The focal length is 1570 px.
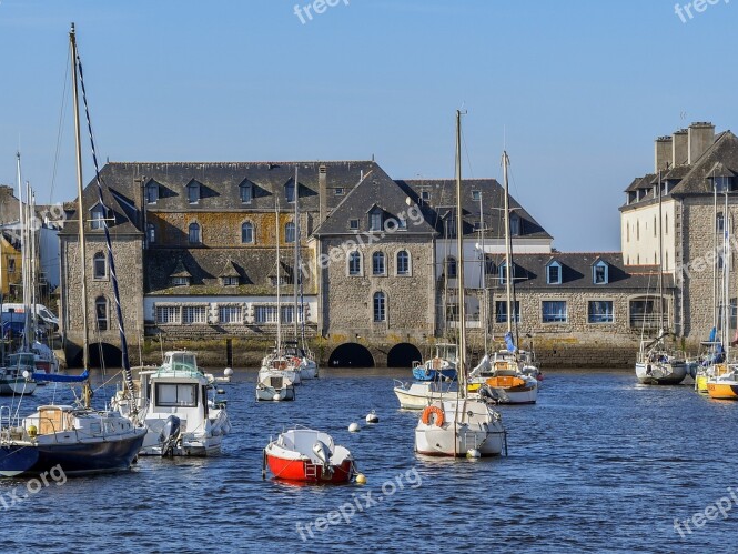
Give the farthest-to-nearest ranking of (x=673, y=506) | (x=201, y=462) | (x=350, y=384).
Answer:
(x=350, y=384)
(x=201, y=462)
(x=673, y=506)

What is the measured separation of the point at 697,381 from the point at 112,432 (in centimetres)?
4057

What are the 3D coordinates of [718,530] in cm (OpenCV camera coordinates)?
(738, 534, 3295)

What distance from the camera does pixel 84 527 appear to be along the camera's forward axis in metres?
32.6

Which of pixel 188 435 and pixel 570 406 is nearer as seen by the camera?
pixel 188 435

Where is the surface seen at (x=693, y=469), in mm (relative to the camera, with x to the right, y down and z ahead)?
(8858, 5248, 42686)

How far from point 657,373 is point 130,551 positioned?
169 ft

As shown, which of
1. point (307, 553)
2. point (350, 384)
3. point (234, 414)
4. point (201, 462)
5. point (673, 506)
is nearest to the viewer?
point (307, 553)

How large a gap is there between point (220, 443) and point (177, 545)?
14040 millimetres

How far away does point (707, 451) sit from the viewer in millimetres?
46829

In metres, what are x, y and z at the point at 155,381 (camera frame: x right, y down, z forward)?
(-5.91, 2.90, 43.51)

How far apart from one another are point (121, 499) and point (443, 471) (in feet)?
29.9

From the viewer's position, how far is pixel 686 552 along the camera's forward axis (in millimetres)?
30465

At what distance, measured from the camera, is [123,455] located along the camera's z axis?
39226 millimetres

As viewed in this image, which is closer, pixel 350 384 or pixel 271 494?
pixel 271 494

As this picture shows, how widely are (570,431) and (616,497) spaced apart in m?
15.8

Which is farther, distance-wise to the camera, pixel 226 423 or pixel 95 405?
pixel 95 405

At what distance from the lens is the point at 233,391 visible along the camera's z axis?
7376 centimetres

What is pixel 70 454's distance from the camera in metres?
37.8

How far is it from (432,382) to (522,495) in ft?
101

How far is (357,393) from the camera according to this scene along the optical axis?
235 feet

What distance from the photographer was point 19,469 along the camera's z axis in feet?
123

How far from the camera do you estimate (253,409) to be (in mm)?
63117
